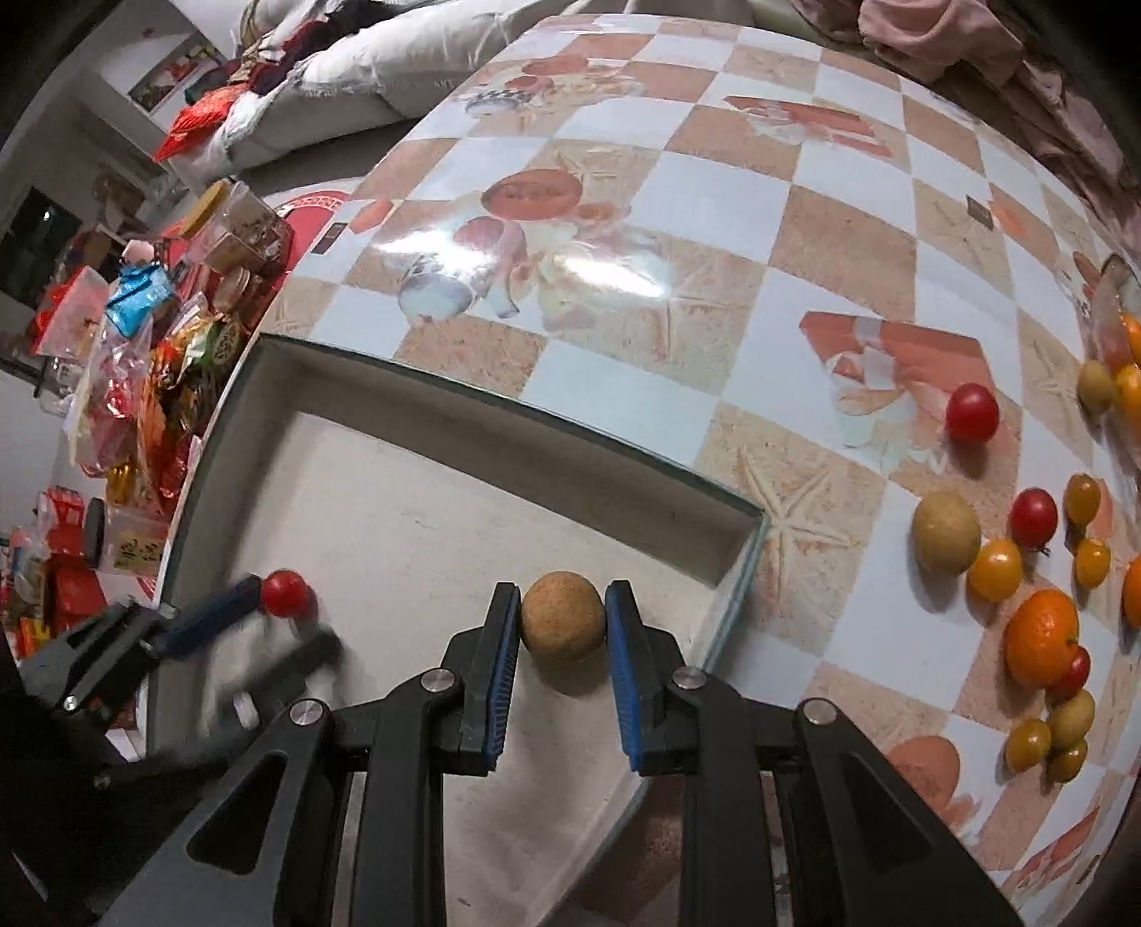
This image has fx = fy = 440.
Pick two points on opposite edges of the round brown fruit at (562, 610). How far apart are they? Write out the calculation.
Real size ~ 2.7 cm
Endpoints: (561, 570), (565, 669)
Apparent size = sqrt((565 - 561)**2 + (669 - 570)**2) = 99 px
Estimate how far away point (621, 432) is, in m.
0.144
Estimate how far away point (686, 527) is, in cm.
12.8
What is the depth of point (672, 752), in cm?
6.3
